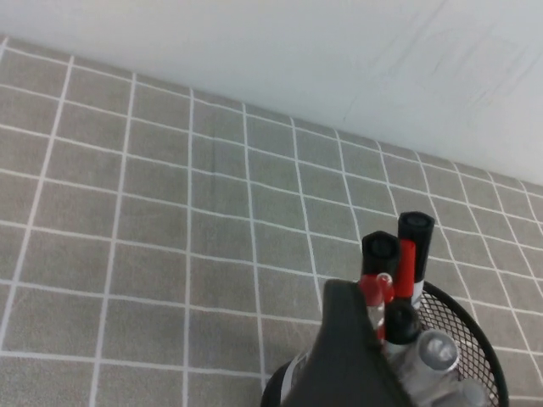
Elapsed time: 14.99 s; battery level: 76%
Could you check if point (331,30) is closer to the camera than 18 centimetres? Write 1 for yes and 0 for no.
0
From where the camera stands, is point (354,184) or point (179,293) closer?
point (179,293)
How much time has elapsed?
14.99 s
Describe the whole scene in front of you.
I see a grey surface covered in a grid of pale lines, with a plain whitish area beyond it. Near the bottom right is a round, dark mesh container holding several markers with black, red and clear or whitish ends. A blurry dark shape, probably part of my gripper, covers part of the view at the bottom.
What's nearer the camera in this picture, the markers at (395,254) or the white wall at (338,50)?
the markers
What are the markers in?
The markers are in a round, dark mesh holder.
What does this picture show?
It shows a dark mesh holder full of markers on a grey surface with a light grid, partly blocked by a blurry dark shape.
